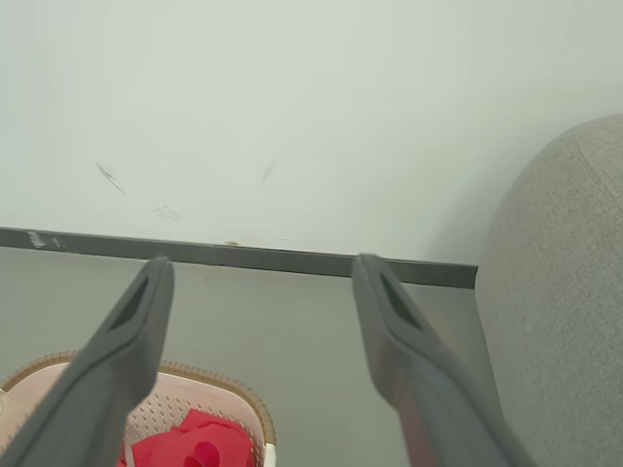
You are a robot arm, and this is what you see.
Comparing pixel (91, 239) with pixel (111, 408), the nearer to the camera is pixel (111, 408).
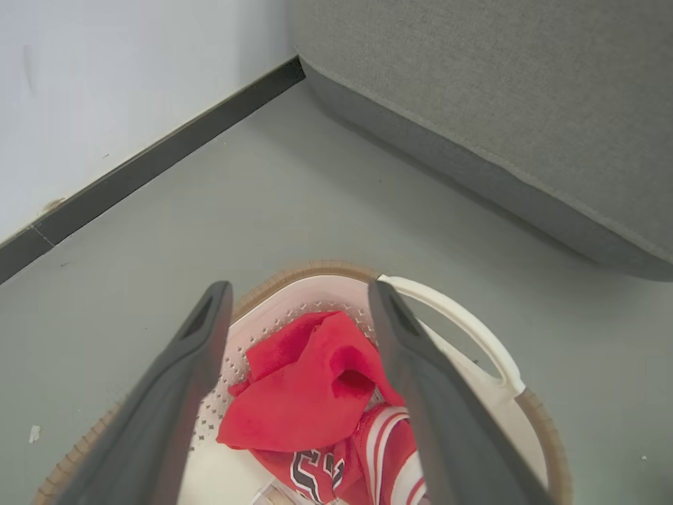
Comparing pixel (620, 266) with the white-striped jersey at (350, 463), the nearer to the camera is the white-striped jersey at (350, 463).
